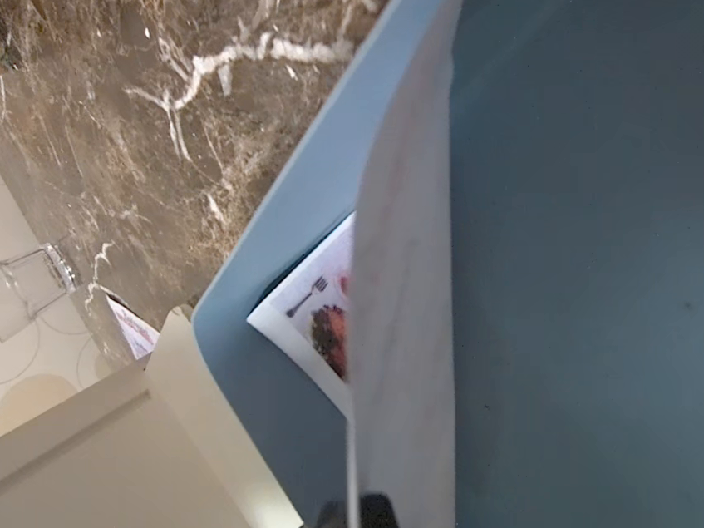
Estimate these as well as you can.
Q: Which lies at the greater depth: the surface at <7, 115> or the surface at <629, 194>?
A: It would be the surface at <7, 115>.
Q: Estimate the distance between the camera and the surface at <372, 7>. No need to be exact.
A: I'd estimate 13 centimetres.
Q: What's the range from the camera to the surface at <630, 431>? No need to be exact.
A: I'd say 14 centimetres.
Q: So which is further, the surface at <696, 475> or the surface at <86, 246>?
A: The surface at <86, 246> is farther.
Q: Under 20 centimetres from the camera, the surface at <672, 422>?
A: yes
